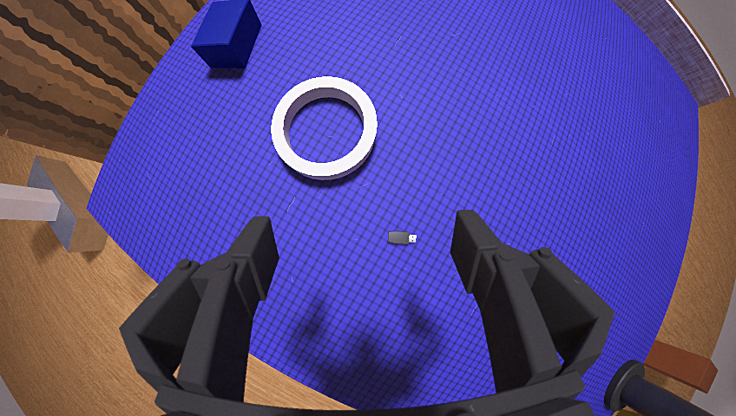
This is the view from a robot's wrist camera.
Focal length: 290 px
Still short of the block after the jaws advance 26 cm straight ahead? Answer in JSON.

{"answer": false}

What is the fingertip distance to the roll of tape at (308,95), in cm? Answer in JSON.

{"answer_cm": 20.4}

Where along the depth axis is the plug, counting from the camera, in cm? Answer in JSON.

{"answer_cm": 27.0}

